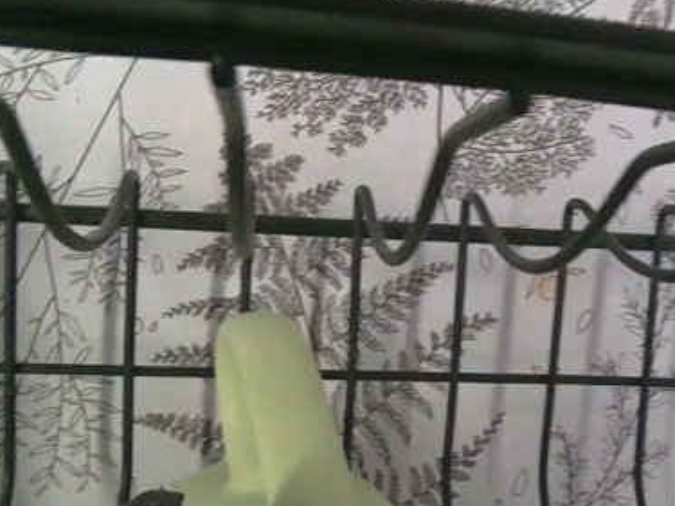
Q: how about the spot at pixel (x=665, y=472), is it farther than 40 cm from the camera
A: no
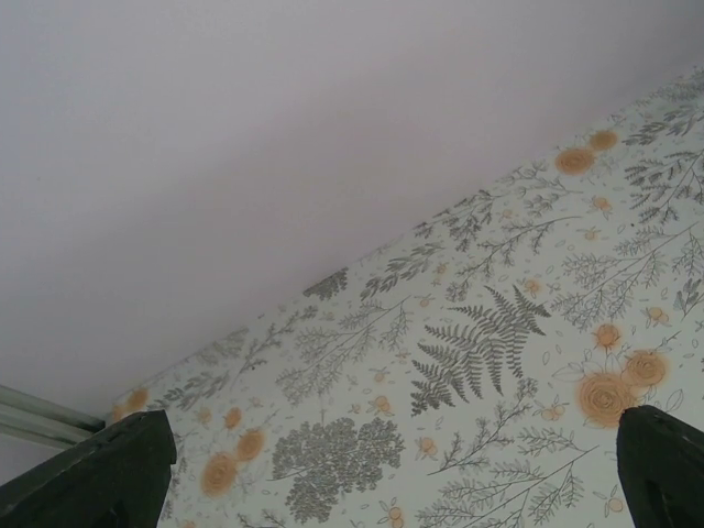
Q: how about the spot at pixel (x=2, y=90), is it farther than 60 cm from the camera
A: no
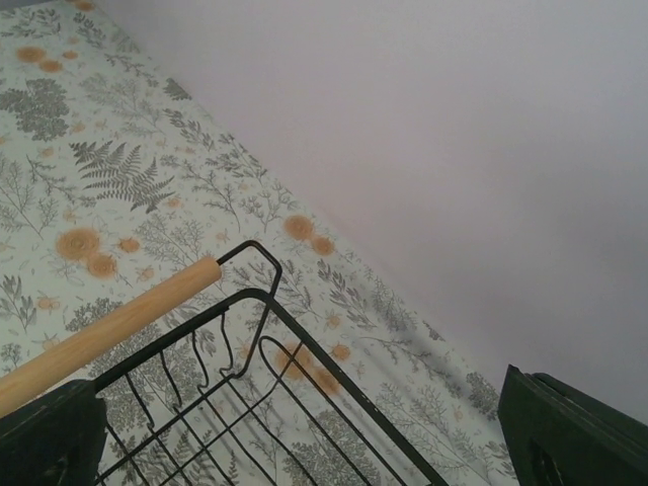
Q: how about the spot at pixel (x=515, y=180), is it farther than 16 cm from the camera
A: yes
